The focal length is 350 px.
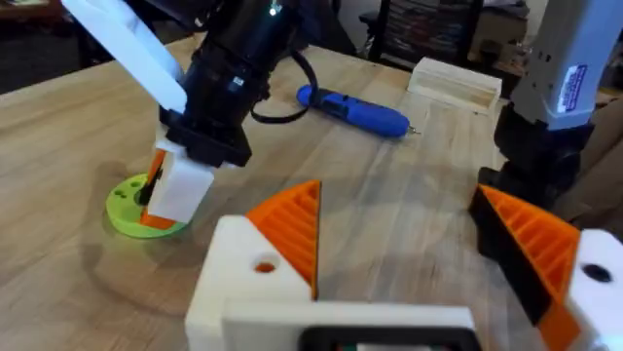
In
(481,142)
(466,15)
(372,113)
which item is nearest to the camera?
(372,113)

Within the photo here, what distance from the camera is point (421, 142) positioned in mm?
612

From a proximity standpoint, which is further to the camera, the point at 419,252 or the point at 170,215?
the point at 419,252

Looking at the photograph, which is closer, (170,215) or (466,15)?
(170,215)

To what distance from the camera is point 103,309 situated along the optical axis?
0.952 ft

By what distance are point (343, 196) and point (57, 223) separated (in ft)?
1.03

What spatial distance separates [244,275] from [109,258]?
0.919 feet

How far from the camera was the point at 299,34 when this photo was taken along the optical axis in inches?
10.02

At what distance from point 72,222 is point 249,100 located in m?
0.23

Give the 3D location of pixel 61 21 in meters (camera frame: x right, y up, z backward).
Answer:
(-2.199, 1.397, -3.154)

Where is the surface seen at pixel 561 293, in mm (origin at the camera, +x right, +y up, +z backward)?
(75, -34, -105)

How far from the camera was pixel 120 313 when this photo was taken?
29.0cm

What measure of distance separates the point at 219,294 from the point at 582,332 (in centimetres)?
9.8

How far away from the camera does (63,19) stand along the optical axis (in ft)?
10.32

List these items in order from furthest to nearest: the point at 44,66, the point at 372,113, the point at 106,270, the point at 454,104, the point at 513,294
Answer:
1. the point at 44,66
2. the point at 454,104
3. the point at 372,113
4. the point at 513,294
5. the point at 106,270

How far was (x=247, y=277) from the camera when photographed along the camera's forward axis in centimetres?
10.8

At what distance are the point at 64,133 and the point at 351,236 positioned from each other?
15.97 inches

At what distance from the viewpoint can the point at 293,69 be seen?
802 mm

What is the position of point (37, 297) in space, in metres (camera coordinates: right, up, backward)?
(-0.222, -0.097, -0.290)

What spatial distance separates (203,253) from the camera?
13.88 inches

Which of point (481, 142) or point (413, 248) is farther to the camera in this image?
point (481, 142)

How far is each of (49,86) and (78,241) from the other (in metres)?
0.37

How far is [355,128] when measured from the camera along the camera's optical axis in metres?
0.62
